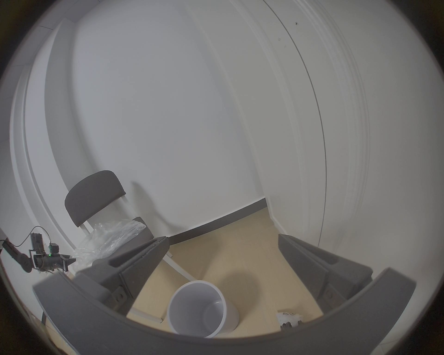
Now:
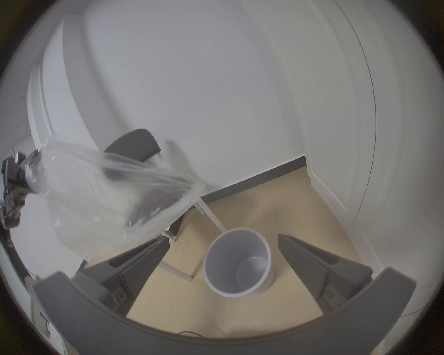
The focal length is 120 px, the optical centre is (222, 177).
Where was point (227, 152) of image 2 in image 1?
[192, 196]
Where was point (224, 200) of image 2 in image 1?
[191, 241]
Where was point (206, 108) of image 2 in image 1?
[171, 154]
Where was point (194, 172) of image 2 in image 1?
[160, 214]
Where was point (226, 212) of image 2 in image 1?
[192, 255]
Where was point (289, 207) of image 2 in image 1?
[253, 249]
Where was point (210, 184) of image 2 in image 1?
[177, 226]
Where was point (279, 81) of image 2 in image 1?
[242, 128]
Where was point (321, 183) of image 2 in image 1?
[281, 228]
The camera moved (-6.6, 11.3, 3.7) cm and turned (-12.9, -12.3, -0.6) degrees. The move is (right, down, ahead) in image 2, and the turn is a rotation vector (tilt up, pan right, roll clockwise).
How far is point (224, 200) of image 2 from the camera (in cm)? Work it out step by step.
Match in image 1: (191, 241)
Lens distortion: too large to triangulate
Estimated depth ≈ 98.1 cm
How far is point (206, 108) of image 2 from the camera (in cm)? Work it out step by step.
Match in image 1: (171, 154)
Lens distortion: too large to triangulate
Estimated depth ≈ 66.5 cm
